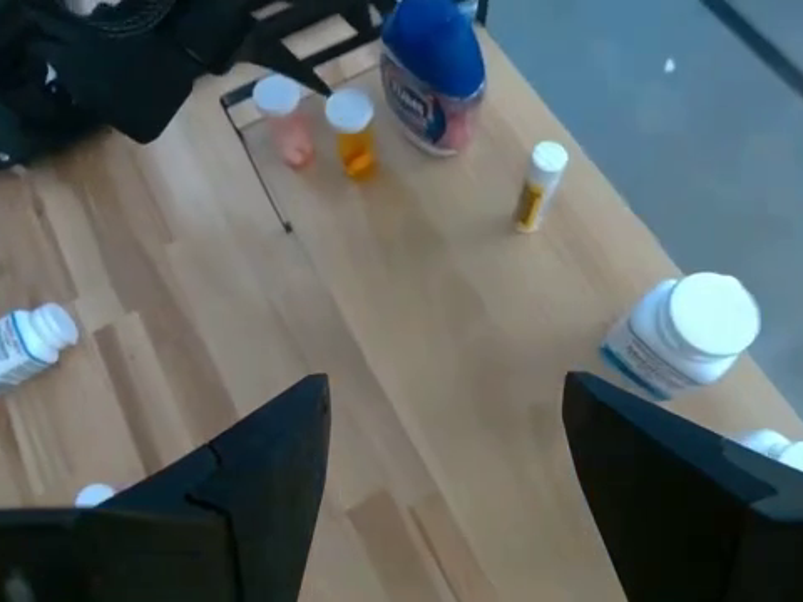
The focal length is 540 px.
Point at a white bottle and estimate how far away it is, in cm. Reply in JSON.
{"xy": [673, 345], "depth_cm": 24.3}
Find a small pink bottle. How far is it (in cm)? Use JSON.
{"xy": [276, 92], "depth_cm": 31.5}
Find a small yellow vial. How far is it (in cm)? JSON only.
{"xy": [350, 107], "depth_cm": 31.3}
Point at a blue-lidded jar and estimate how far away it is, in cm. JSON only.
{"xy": [432, 52], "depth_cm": 28.8}
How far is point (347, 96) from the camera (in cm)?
31.3
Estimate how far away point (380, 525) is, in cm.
43.0
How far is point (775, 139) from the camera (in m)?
1.514
